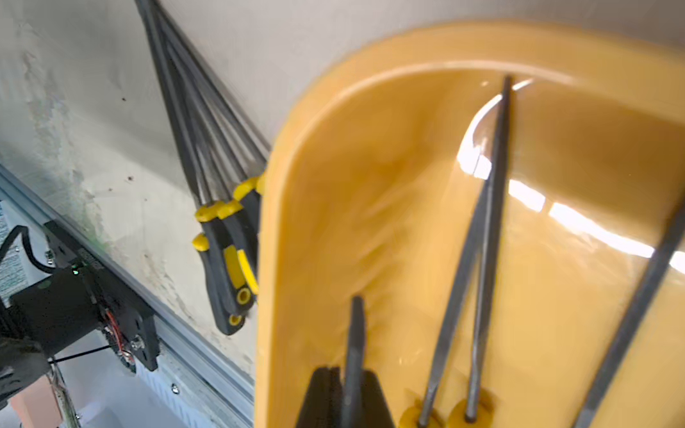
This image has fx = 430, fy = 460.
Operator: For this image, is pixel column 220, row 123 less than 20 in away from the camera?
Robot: yes
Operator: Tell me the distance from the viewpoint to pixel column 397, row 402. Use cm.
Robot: 19.6 cm
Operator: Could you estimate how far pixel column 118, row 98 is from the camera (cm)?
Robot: 27.2 cm
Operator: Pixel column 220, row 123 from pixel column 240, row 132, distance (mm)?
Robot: 20 mm
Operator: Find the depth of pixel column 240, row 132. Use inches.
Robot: 7.8 in
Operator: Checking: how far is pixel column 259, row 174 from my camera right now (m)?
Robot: 0.207 m
